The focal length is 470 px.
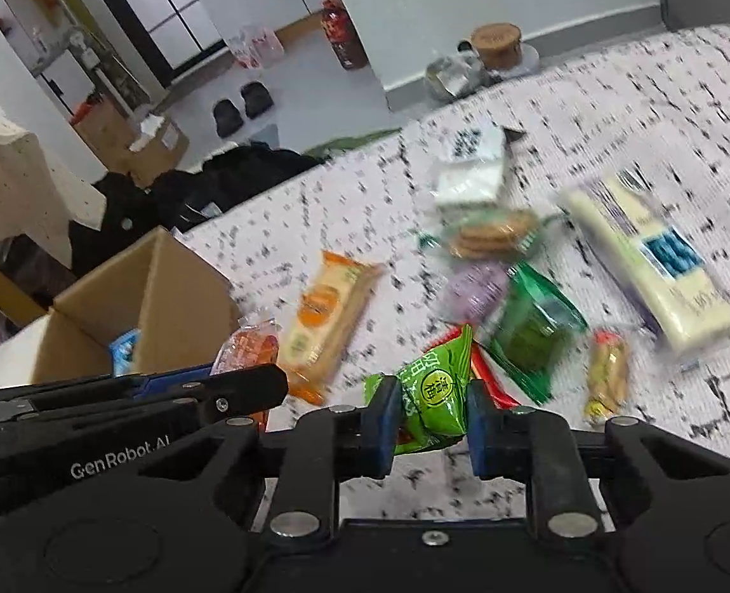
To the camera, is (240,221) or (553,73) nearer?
(553,73)

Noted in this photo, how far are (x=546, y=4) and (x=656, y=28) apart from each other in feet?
1.234

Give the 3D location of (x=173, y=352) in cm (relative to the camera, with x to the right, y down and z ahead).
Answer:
(-11.8, 3.4, 27.3)

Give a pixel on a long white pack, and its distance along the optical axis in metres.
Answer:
(657, 262), 0.203 metres

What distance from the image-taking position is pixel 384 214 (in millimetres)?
372

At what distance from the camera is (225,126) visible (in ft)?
5.836

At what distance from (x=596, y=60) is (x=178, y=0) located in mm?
3030

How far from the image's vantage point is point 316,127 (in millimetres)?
1511

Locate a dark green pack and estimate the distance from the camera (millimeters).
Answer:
[533,329], 217 millimeters

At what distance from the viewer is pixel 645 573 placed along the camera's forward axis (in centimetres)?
4.1

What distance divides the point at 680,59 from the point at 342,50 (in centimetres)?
150.4

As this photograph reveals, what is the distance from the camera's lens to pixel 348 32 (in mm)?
1523

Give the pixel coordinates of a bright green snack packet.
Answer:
[435, 396]

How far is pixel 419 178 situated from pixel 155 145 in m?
1.739

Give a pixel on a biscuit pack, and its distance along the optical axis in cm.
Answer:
[489, 236], 25.9 cm

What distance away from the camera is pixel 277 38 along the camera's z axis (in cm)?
209.4

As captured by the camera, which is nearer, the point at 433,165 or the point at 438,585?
the point at 438,585

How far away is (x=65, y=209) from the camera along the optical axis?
931 mm

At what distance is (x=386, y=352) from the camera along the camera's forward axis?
11.60 inches

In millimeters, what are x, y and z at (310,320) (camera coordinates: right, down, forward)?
(-36, 16, 312)

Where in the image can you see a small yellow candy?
(605, 374)

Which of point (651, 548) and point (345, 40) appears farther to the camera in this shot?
point (345, 40)
